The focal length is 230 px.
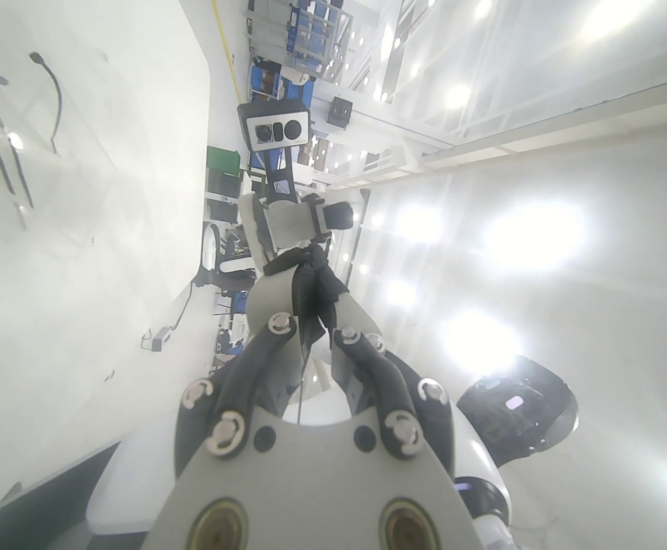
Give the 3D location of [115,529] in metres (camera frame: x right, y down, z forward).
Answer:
(-0.244, 0.304, 0.276)

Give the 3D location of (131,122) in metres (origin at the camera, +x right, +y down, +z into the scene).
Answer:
(-0.265, -0.212, 0.326)

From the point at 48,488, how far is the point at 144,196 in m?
0.56

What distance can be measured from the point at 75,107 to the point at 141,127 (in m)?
0.13

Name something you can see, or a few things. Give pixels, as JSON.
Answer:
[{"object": "zip tie", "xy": [301, 386]}]

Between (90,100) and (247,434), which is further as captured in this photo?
(90,100)

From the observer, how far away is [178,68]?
1.454ft

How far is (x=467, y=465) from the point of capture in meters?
0.37

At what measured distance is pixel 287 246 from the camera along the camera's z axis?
237 mm

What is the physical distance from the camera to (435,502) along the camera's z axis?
0.163ft

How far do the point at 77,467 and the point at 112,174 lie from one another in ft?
1.74

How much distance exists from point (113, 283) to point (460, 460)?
602mm

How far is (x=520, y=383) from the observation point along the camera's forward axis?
51.8 cm

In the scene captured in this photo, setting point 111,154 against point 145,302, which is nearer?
point 111,154

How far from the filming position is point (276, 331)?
91 millimetres

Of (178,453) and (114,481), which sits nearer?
(178,453)

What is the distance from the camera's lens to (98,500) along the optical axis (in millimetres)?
284

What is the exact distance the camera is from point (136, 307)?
415 millimetres
